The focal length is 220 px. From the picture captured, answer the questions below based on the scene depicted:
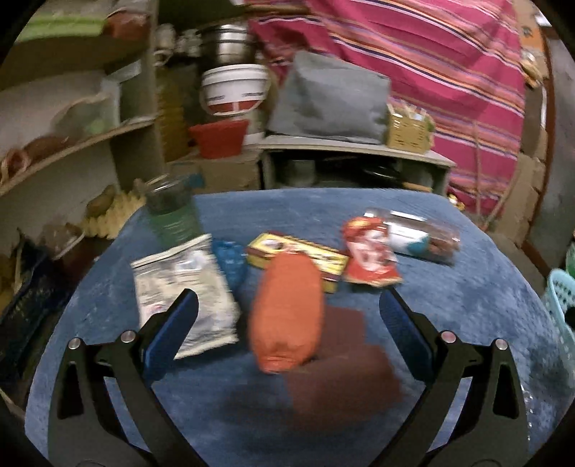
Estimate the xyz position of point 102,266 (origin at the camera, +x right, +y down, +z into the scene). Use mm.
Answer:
(-302, 61, 266)

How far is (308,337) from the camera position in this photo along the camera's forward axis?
0.549ft

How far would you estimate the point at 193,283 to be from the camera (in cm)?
18.3

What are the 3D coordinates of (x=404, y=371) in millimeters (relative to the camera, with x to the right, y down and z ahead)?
(105, 128, 148)

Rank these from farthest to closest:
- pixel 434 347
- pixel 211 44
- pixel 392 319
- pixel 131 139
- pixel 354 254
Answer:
pixel 211 44
pixel 131 139
pixel 354 254
pixel 392 319
pixel 434 347

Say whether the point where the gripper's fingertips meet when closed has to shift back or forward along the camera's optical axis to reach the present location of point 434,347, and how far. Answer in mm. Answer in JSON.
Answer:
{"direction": "back", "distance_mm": 73}

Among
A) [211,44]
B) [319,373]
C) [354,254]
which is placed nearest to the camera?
[319,373]

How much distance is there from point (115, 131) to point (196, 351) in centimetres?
59.8

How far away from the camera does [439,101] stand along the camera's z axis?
2.829 ft

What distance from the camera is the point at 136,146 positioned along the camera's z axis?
0.623 metres

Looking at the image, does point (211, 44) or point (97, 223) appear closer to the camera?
point (97, 223)

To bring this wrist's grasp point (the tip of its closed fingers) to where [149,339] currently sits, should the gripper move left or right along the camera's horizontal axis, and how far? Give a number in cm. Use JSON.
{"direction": "left", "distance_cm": 5.0}

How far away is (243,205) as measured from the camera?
0.401 meters

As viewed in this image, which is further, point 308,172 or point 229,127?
point 308,172

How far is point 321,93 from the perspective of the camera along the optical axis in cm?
71.5

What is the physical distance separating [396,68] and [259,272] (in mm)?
1176

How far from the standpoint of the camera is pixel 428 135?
81.2 centimetres

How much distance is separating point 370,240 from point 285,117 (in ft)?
2.610

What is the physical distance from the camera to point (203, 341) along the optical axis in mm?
152

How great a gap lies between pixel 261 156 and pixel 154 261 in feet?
2.084

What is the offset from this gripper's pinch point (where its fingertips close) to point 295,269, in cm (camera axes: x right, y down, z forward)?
(0.8, 0.8, 10.2)

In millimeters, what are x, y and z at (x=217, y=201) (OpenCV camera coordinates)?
(-136, -54, 417)

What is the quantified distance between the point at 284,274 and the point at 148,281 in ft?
0.462

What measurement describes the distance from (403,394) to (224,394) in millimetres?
150

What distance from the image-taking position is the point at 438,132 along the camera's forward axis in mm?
969

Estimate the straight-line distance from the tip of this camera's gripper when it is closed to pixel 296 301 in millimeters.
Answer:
75

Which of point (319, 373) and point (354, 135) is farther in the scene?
point (354, 135)
